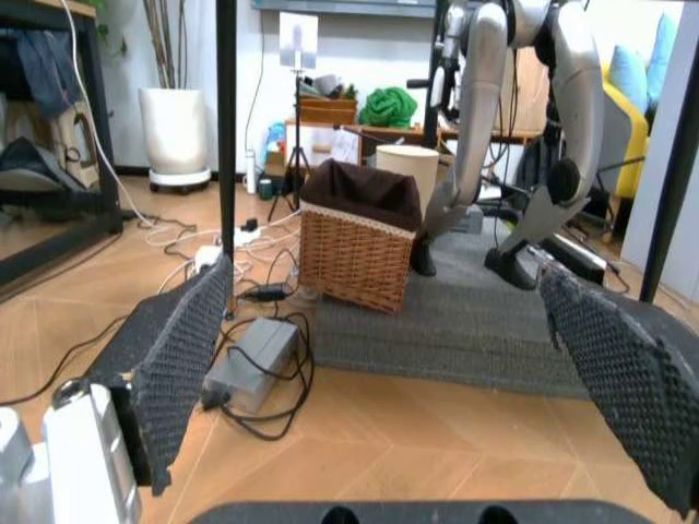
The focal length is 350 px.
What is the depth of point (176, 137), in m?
2.182
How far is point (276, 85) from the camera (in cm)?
247.8
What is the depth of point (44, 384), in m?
0.846
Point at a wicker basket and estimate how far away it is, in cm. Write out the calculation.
Location: (355, 257)
Endpoints: (301, 244), (407, 273)
Size in pixels = sqrt((407 - 301)^2 + (273 - 244)^2) = 110 px
True size: about 28.9 cm
Distance from the camera = focal length * true size / size in pixels = 350 * 28.9 / 110 = 92.0 cm
